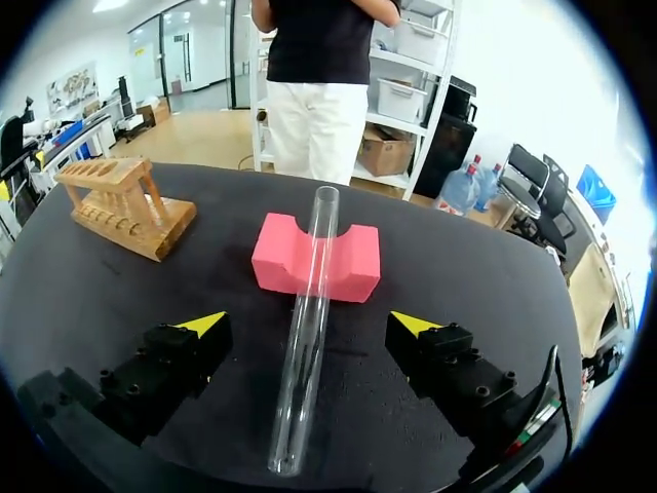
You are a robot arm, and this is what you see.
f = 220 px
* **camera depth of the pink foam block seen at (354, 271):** 0.127 metres.
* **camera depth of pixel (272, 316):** 0.141 metres.
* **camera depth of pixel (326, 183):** 0.253 metres.
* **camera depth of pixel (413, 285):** 0.167 metres.
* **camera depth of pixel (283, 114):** 0.656 metres.
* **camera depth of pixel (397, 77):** 1.206 metres.
